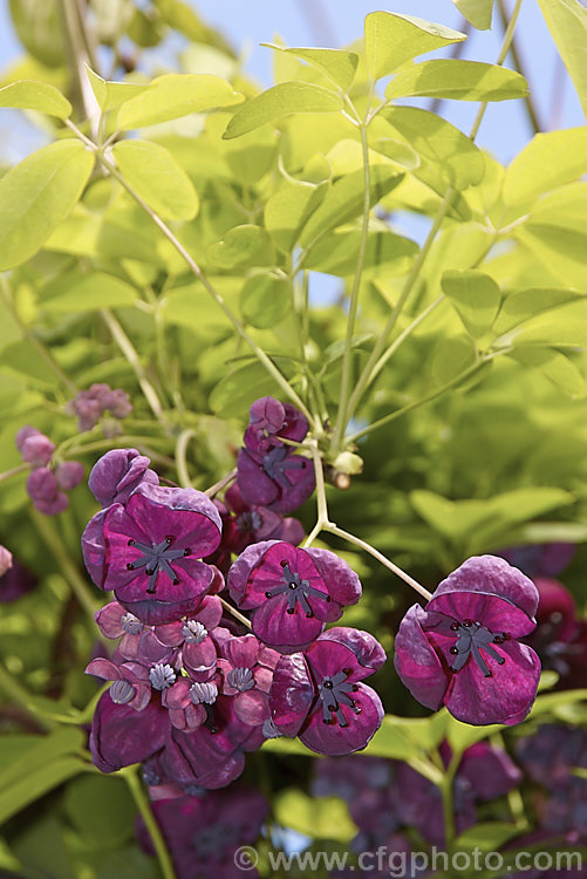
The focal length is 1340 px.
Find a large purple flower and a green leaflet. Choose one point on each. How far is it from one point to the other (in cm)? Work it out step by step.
Large purple flower: at (473, 645), depth ~ 22.5 cm
Green leaflet: at (457, 81), depth ~ 24.5 cm
Gap in the image plane ~ 10.0 cm
Depth gap = 24.5 - 22.5 = 2.0 cm
Distance = sqrt(gap in the image plane**2 + depth gap**2) = sqrt(10.0**2 + 2.0**2) = 10.2 cm
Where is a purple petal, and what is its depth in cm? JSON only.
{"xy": [418, 661], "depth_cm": 22.1}
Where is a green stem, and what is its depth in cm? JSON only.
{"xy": [353, 305], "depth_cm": 26.3}
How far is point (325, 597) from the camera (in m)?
0.22
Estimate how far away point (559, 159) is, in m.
0.28
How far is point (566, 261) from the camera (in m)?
0.29
